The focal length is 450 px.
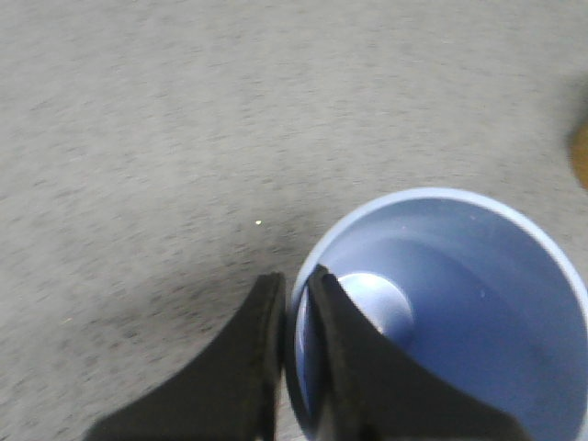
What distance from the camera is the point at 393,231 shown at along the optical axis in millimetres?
165

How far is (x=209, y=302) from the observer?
10.64 inches

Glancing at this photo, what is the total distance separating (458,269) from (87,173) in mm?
230

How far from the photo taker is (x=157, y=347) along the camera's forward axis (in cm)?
25.8

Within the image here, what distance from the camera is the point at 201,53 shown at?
12.94 inches

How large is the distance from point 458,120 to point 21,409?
333 millimetres

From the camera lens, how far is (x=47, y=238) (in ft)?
0.883

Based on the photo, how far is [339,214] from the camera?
0.302 m

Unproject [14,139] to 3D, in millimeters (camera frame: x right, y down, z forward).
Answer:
(-177, -38, 287)

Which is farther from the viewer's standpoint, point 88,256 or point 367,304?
point 88,256

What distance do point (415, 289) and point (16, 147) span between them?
255 mm

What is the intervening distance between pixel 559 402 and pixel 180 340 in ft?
0.643

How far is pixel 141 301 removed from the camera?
265 millimetres

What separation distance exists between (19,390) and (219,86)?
220 mm

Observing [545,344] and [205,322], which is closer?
[545,344]

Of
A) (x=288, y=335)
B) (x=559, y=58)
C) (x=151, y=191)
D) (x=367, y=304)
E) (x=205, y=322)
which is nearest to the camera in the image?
(x=288, y=335)

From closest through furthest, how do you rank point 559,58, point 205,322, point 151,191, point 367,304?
1. point 367,304
2. point 205,322
3. point 151,191
4. point 559,58

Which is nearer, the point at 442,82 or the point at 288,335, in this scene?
the point at 288,335

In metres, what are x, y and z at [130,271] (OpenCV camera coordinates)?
(-0.098, 0.043, 0.270)

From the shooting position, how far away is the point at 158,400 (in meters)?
0.064

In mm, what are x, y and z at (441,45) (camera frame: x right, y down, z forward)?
(118, -124, 365)

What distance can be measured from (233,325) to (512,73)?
13.98 inches

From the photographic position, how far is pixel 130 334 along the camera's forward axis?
25.8 cm
